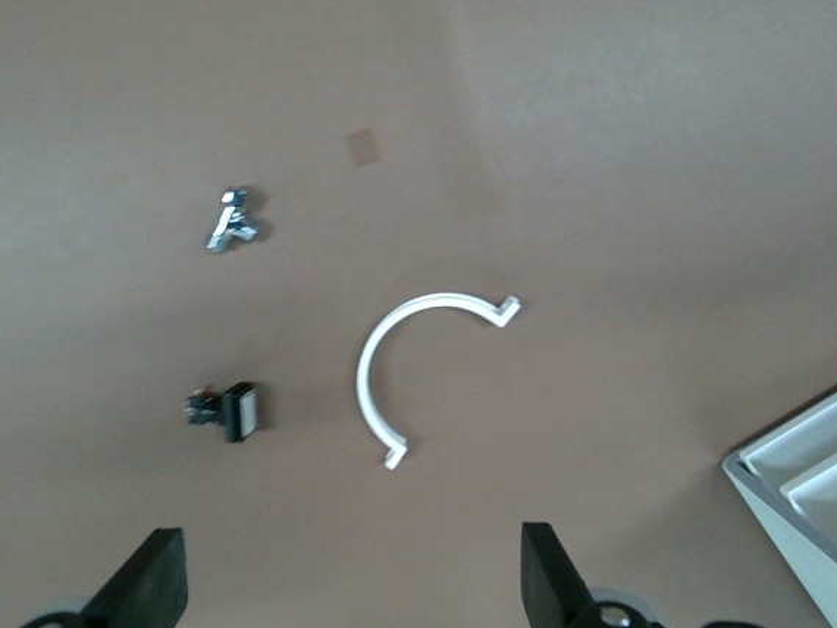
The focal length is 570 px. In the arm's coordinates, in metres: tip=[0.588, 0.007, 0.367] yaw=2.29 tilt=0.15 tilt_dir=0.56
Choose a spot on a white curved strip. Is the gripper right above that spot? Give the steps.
White curved strip: at (497, 314)
Going straight down, the gripper lands at: (390, 294)
Gap right in the picture ≈ 0.096 m
Gap up in the picture ≈ -0.018 m
Picture right, in the arm's axes = (cos(yaw), sin(yaw)) = (cos(2.29), sin(2.29)) = (-0.659, 0.752)
Picture up, in the arm's axes = (-sin(yaw), cos(yaw)) = (-0.752, -0.659)
Move = gap right * picture right + gap up * picture up = 0.096 * (-0.659, 0.752) + (-0.018) * (-0.752, -0.659) = (-0.050, 0.084) m
Goal = tip + move = (0.588, 0.007) + (-0.050, 0.084) = (0.538, 0.091) m
Distance to move = sqrt((-0.050)^2 + 0.084^2) = 0.098 m
Lined up (within 0.02 m)? 0.098 >= 0.02, so no
